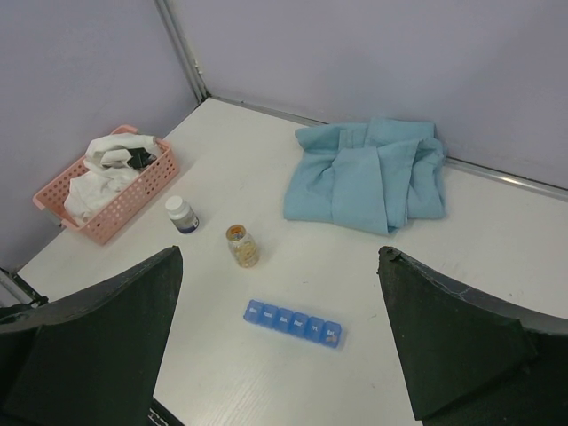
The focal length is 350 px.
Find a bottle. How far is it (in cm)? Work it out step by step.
Position in the image: (180, 212)
Opposite edges: (171, 220), (191, 208)
Apparent size = sqrt((191 - 171)**2 + (220 - 208)**2) = 23 px
Real size ~ 4.8 cm
Depth = focal length * real size / apparent size = 350 * 4.8 / 23 = 73.0 cm
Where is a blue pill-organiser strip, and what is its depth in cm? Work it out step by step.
Position in the image: (322, 332)
Opposite edges: (246, 308), (340, 337)
Apparent size = sqrt((340 - 246)**2 + (337 - 308)**2) = 98 px
Real size ~ 17.1 cm
Depth = focal length * real size / apparent size = 350 * 17.1 / 98 = 61.1 cm
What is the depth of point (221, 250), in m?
0.73
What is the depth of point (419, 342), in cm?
10.6
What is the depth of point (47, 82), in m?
0.76
